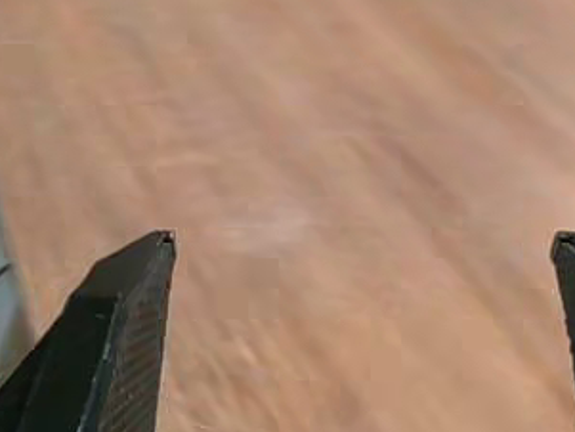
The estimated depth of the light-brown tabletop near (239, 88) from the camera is 35.5 cm.
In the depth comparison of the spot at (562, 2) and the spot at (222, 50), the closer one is the spot at (222, 50).
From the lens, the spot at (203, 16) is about 40.0 cm away.
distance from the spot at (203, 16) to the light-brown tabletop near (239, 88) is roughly 6.8 cm
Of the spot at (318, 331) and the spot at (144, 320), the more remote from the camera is the spot at (318, 331).
